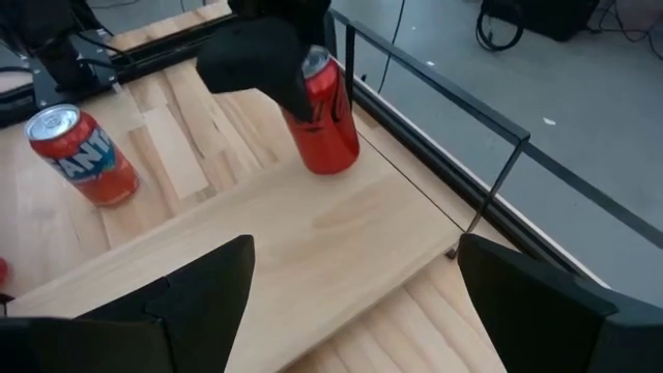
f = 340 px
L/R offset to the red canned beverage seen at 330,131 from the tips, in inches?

Left by 0.3 inches.

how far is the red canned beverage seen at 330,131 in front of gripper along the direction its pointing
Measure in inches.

8.9 inches.

